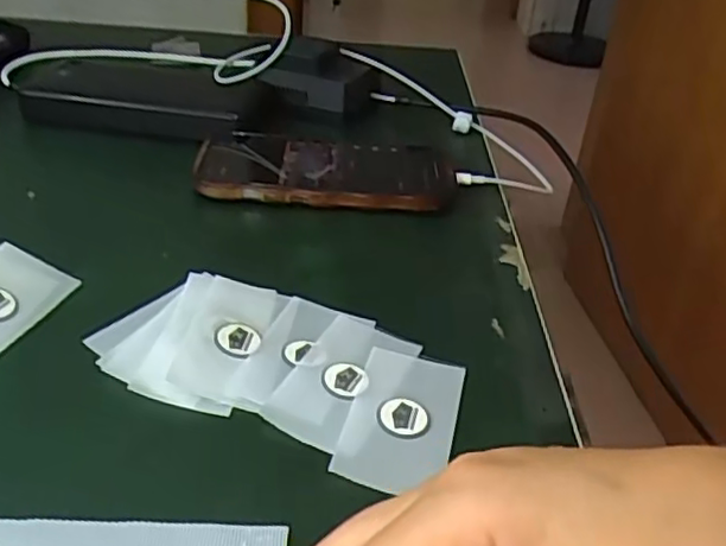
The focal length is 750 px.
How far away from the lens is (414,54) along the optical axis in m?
0.707

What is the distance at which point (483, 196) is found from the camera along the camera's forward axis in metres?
0.456

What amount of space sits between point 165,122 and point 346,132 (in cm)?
13.1

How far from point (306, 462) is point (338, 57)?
355mm

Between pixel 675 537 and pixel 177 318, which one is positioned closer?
pixel 675 537

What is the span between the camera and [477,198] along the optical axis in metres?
0.453

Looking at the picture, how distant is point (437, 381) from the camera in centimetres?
31.0

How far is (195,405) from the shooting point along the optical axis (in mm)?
286

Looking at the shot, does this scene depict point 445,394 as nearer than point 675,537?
No

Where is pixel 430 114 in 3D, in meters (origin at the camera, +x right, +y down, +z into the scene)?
(0.048, -0.114, 0.541)

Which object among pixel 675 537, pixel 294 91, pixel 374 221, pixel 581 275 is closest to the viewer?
pixel 675 537

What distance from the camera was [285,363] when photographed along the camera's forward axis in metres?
0.307

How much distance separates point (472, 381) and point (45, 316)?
0.186 metres

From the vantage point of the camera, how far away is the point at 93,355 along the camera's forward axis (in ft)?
1.002

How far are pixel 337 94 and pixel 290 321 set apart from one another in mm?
245

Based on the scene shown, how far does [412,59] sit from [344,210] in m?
0.339

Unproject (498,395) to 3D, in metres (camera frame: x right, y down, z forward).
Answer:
(0.056, 0.050, 0.307)

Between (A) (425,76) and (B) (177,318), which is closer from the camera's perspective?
(B) (177,318)

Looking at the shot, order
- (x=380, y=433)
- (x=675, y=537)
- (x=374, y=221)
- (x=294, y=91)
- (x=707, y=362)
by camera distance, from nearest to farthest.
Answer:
1. (x=675, y=537)
2. (x=380, y=433)
3. (x=374, y=221)
4. (x=294, y=91)
5. (x=707, y=362)

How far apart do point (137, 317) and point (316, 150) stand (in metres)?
0.185

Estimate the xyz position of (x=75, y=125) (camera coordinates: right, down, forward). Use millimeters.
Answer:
(-188, -97, 490)

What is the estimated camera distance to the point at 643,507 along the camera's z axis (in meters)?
0.166

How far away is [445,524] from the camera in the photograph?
173mm
